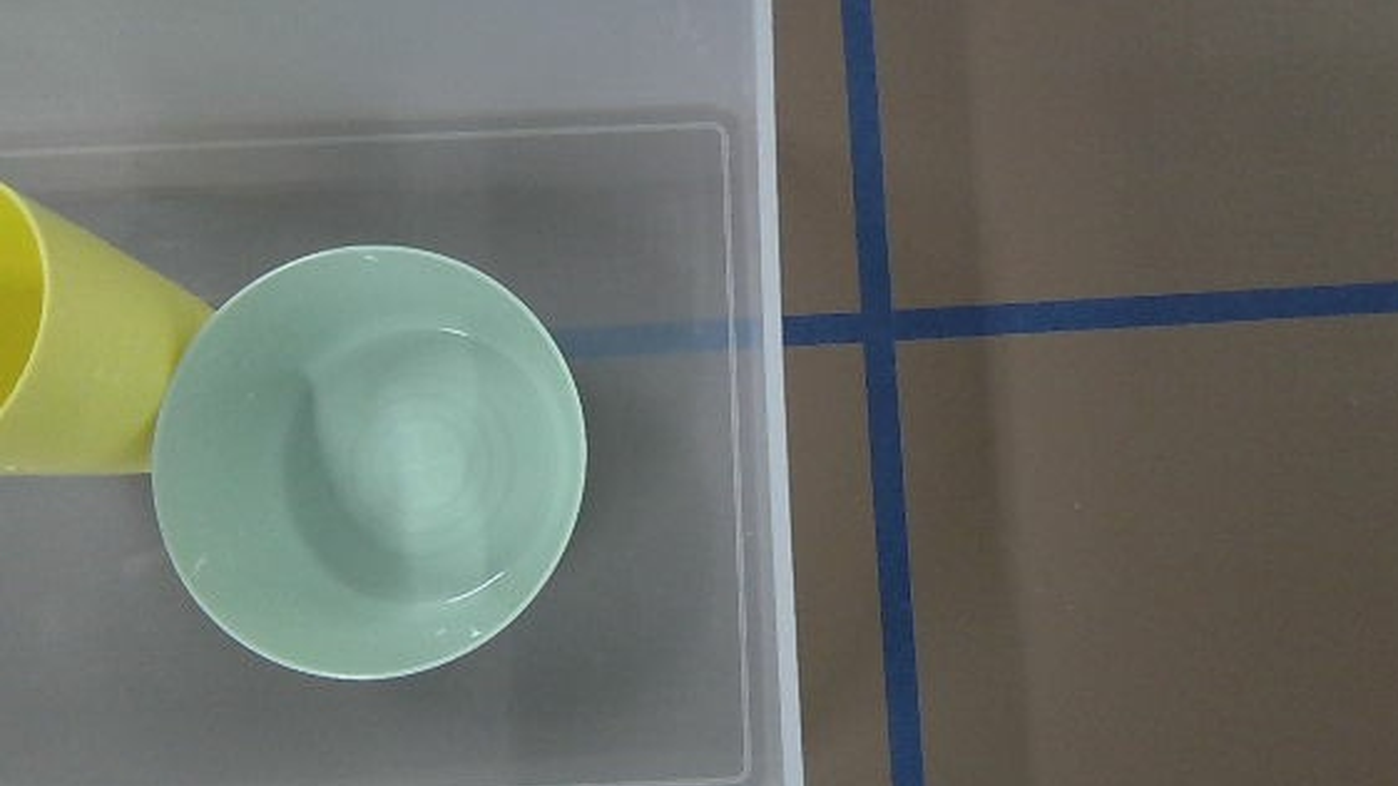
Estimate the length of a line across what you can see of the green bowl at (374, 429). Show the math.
Actual size ≈ 12.2 cm
Edge pixels: (370, 247), (370, 677)
Size in the image = 677 − 247 = 430 px
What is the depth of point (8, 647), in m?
0.358
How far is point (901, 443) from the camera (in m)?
0.366
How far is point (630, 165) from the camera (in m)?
0.376
